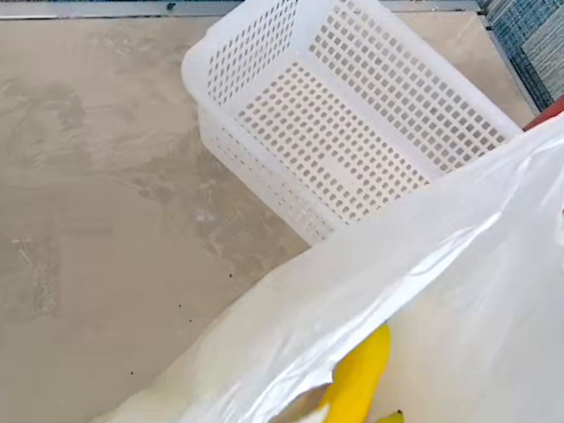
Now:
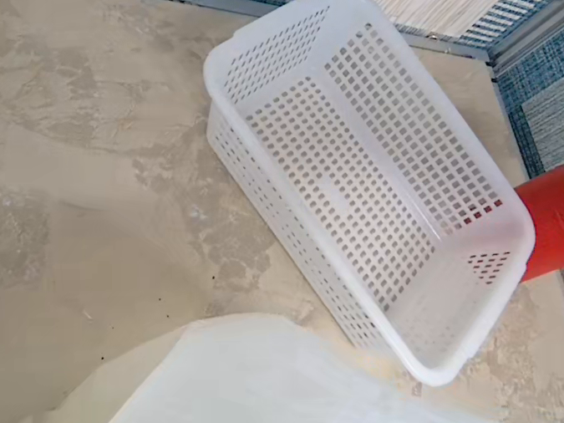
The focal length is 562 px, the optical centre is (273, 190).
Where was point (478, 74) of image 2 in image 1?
[471, 26]
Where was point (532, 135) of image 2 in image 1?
[538, 74]
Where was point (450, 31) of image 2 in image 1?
out of view
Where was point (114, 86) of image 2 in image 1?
[103, 110]
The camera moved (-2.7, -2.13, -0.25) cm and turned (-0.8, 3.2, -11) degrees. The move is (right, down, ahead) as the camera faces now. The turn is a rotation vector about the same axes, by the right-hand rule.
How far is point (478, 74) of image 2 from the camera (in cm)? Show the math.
In image 1: (471, 26)
Lens distortion: small, but non-square pixels can throw off triangulation
Depth by eye: about 94.4 cm
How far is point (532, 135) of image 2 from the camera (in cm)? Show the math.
In image 1: (538, 74)
Lens distortion: small, but non-square pixels can throw off triangulation
Depth by eye: about 93.6 cm
